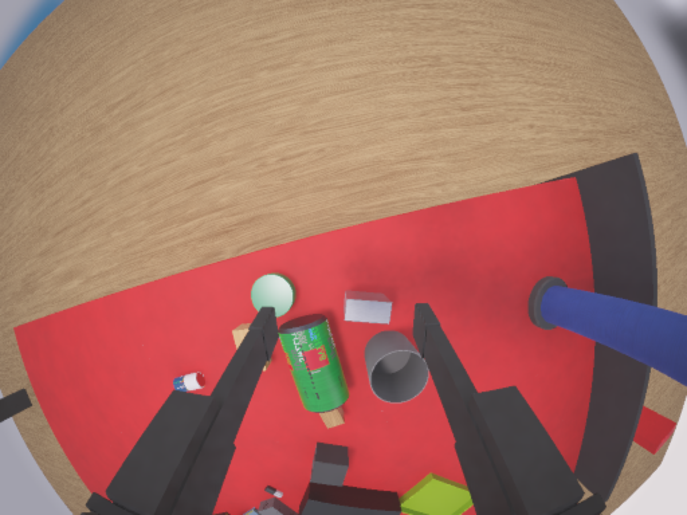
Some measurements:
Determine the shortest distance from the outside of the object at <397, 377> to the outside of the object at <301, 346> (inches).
About 1.2 inches.
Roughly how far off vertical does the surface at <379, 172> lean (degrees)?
About 90 degrees.
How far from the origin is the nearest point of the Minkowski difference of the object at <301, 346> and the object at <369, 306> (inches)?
About 0.9 inches.
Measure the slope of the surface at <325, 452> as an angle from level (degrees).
About 90 degrees.
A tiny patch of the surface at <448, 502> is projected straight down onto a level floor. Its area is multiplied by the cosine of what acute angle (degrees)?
About 0 degrees.
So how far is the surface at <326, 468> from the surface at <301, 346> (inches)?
About 8.4 inches.
